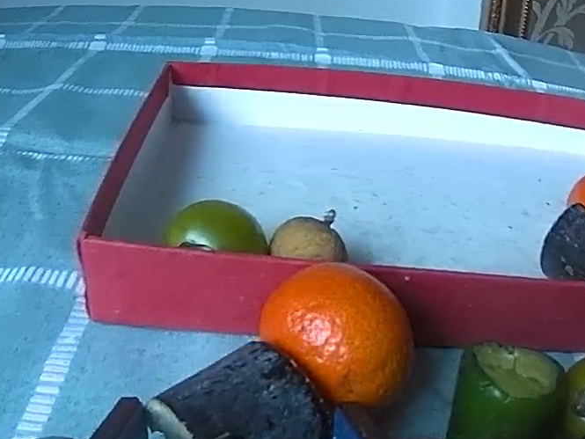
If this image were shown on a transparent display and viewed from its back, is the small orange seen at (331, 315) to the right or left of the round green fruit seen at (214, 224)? Left.
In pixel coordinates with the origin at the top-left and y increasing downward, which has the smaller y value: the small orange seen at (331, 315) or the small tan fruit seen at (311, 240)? The small tan fruit.
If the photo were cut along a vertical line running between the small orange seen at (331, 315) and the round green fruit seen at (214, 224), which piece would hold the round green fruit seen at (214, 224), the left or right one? Left.
